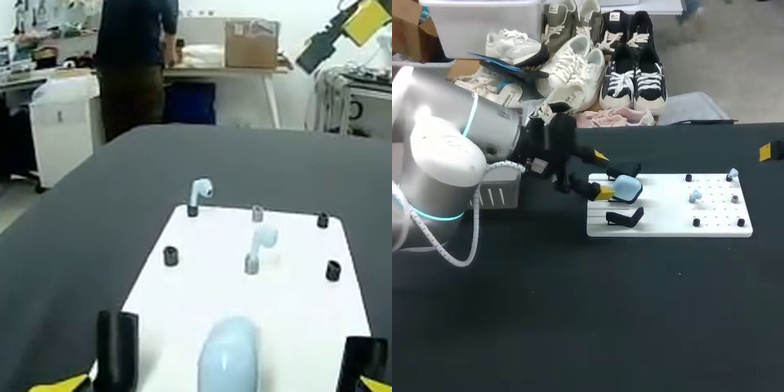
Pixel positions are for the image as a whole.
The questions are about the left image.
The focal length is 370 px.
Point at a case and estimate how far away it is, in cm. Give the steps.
Location: (230, 380)
Endpoints: (196, 382), (258, 382)
Size in pixels = 258 - 196 = 62 px
Physical size: about 2.2 cm
Depth = focal length * physical size / size in pixels = 370 * 2.2 / 62 = 13.1 cm
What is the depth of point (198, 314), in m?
0.230
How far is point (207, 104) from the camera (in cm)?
271.9
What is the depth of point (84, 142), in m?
2.041
